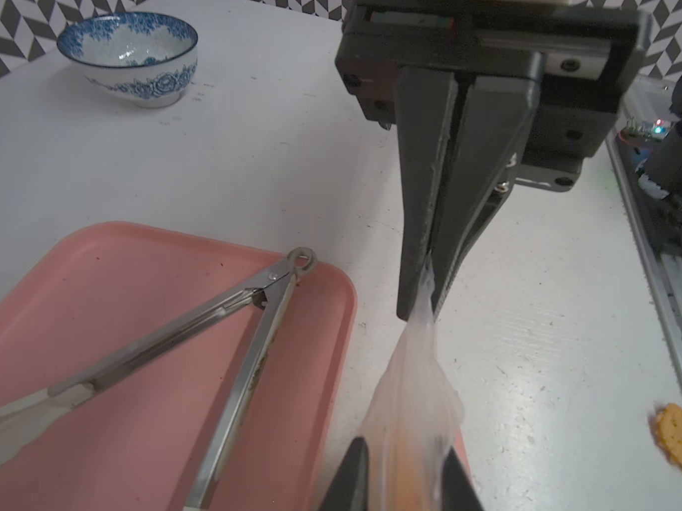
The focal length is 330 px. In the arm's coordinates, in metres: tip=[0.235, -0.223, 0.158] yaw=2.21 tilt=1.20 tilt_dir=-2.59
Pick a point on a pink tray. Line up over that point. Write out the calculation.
Pink tray: pixel (106, 471)
Where the gripper would land: (386, 444)
Gap right in the image ~ -0.131 m
Gap up in the image ~ 0.014 m, after correcting for the viewing angle (in raw pixels, the point is below the landing spot)
Image right, in the arm's axes = (cos(yaw), sin(yaw)) = (cos(2.21), sin(2.21)) = (-0.597, 0.803)
Image up, in the arm's axes = (-sin(yaw), cos(yaw)) = (-0.803, -0.597)
Move = gap right * image right + gap up * image up = -0.131 * (-0.597, 0.803) + 0.014 * (-0.803, -0.597) = (0.067, -0.114) m
Goal = tip + move = (0.235, -0.223) + (0.067, -0.114) = (0.302, -0.337) m
Length of the move = sqrt(0.067**2 + (-0.114)**2) = 0.132 m
Already lined up (within 0.02 m)? 0.132 >= 0.02, so no
